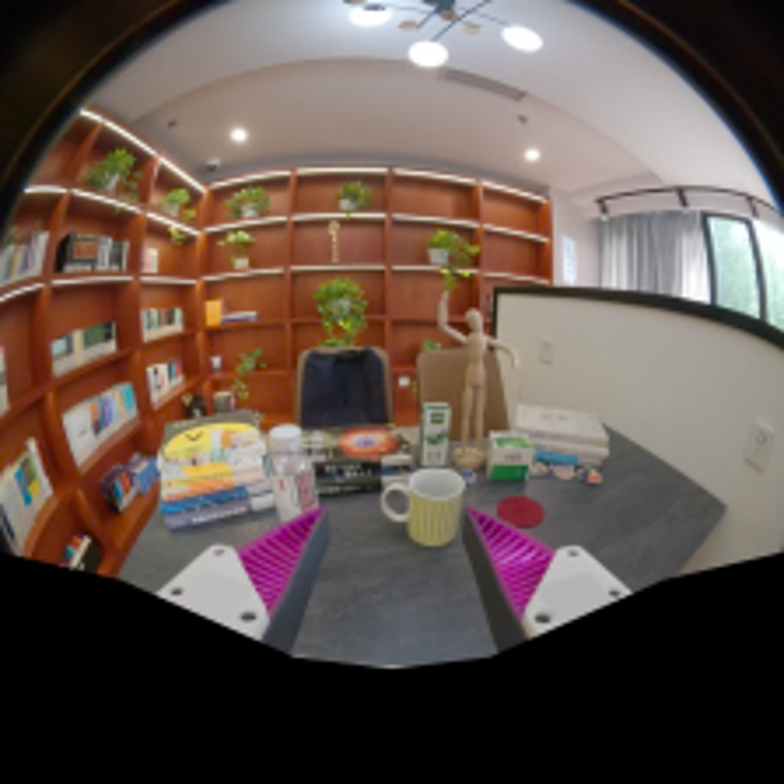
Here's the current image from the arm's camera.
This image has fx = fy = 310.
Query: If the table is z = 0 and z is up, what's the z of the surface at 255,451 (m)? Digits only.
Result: 0.074
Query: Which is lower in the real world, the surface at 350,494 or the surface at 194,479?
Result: surface at 350,494
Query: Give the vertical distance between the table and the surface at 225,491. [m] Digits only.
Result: 0.036
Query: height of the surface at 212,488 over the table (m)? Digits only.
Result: 0.043
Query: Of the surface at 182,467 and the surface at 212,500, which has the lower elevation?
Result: surface at 212,500
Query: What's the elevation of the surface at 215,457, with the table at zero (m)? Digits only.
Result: 0.079
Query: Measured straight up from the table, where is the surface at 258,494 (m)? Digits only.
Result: 0.020
